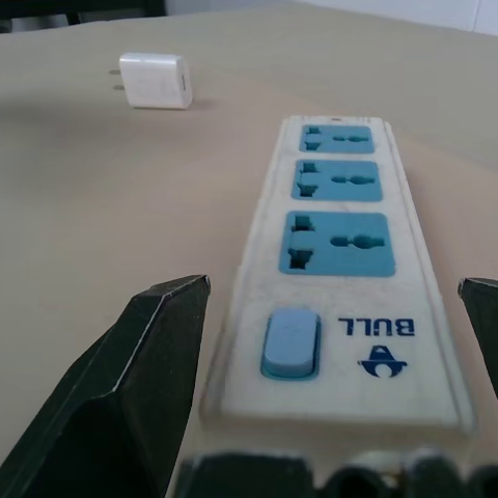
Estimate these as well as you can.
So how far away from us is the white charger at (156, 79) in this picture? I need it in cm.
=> approximately 29.4 centimetres
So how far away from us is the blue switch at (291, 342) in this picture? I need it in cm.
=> approximately 8.5 centimetres
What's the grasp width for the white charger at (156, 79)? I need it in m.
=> approximately 0.049 metres
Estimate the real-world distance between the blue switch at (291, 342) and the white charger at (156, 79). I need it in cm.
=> approximately 27.4 centimetres
